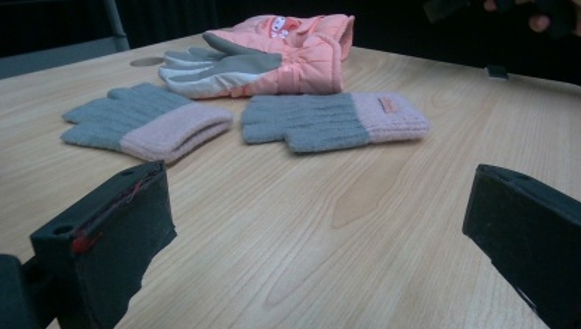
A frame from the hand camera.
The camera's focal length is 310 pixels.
**What's the distance from my viewpoint to pixel 550,172?**
22.1 cm

**Who's farther from the camera here, pixel 23,37 or pixel 550,160?**
Pixel 23,37

**What distance is there between pixel 105,175 and pixel 500,287?**
25.2 cm

